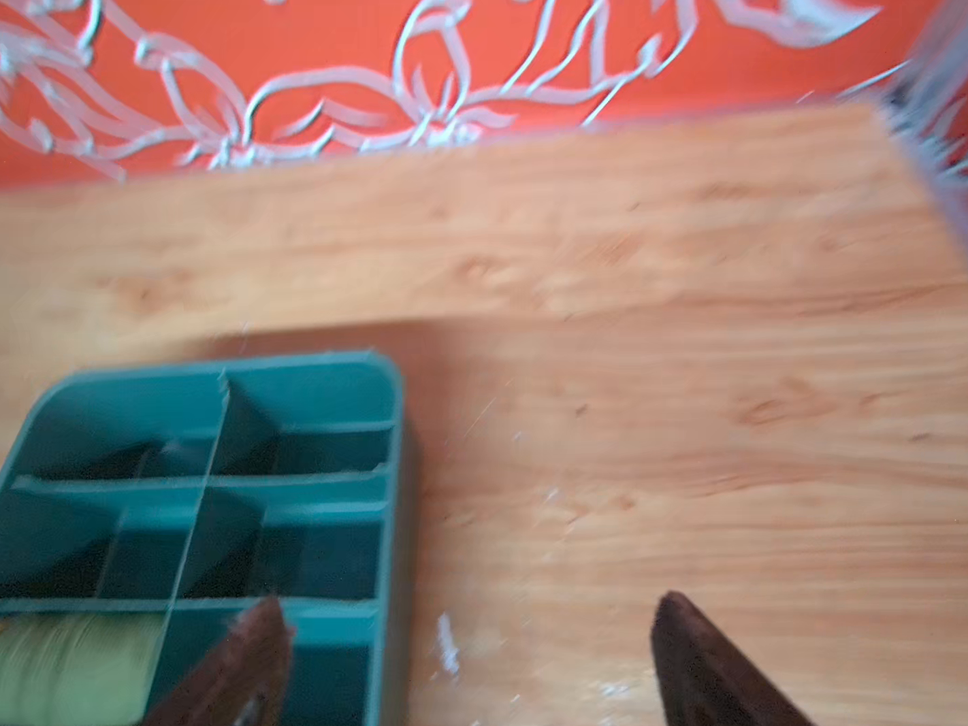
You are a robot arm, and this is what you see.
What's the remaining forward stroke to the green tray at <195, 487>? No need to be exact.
16 centimetres
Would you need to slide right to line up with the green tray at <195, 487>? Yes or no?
no
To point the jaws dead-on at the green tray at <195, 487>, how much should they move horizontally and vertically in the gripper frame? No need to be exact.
17 centimetres to the left; 11 centimetres down
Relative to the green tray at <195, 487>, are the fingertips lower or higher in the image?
lower
